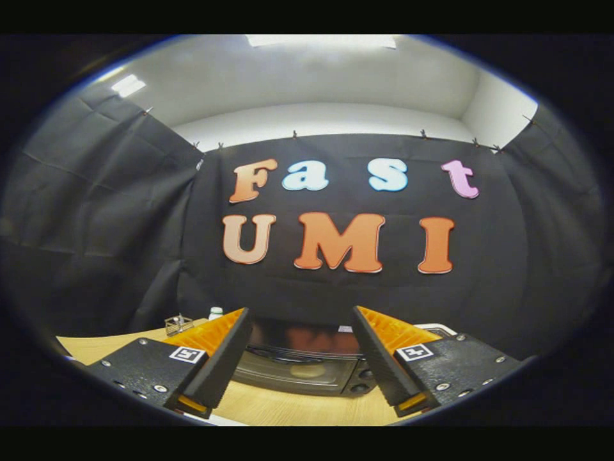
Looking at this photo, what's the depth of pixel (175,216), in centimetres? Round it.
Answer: 111
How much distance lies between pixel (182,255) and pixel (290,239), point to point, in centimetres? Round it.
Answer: 73
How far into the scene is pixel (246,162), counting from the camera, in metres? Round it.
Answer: 1.19
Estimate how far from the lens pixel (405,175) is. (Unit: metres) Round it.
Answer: 0.95
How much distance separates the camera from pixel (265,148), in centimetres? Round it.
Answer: 119
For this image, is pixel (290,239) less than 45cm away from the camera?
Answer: No.
